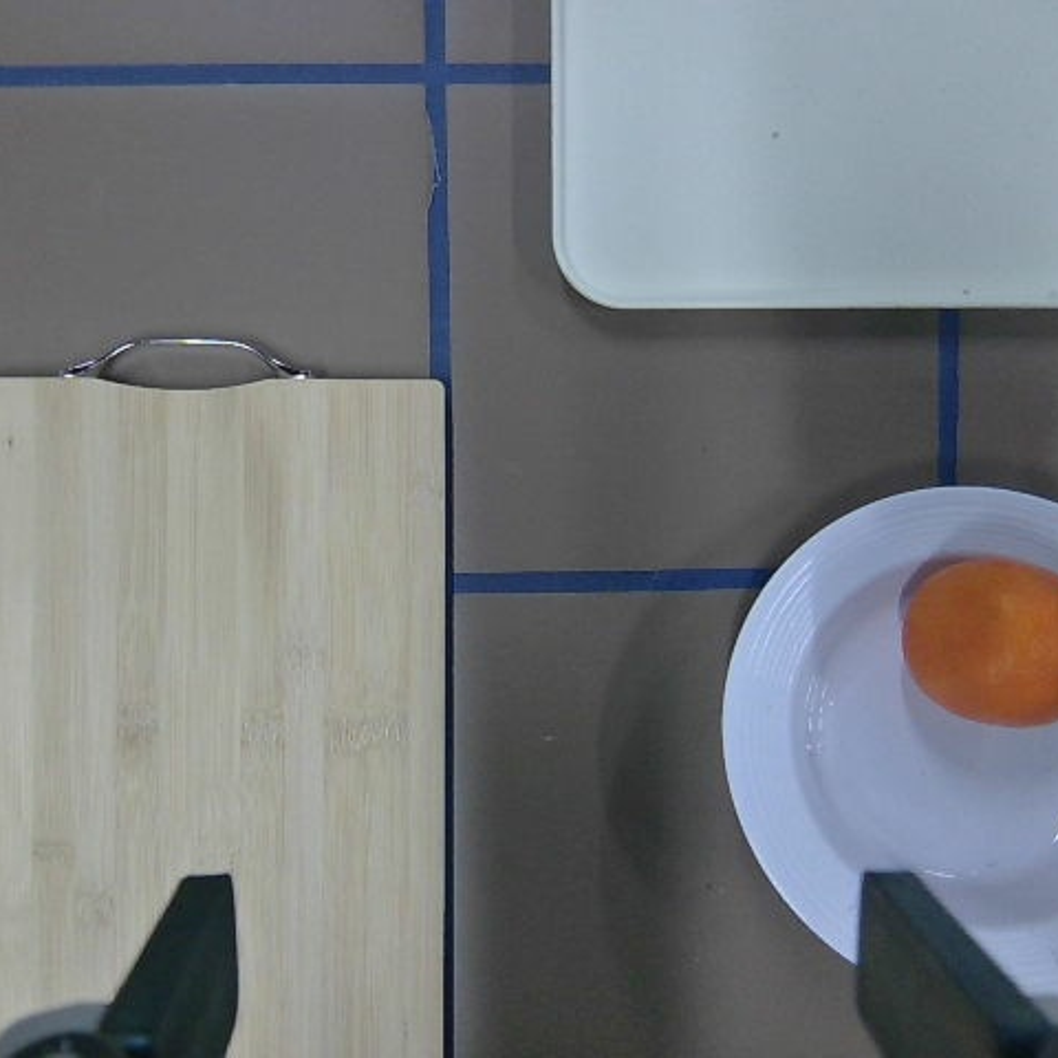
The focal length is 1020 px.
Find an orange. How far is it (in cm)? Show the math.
Position in the image: (1003, 638)
Edges: (992, 721), (1015, 559)
Span in pixels = √((1015 − 992)² + (721 − 559)²) = 164 px
Actual span ≈ 7.2 cm
Depth = focal length × actual span / span in pixels = 1020 × 7.2 / 164 = 44.8 cm
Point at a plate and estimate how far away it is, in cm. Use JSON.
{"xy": [1028, 827], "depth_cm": 48.7}
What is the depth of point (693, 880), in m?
0.49
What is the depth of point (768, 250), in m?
0.48
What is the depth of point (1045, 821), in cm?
48.5
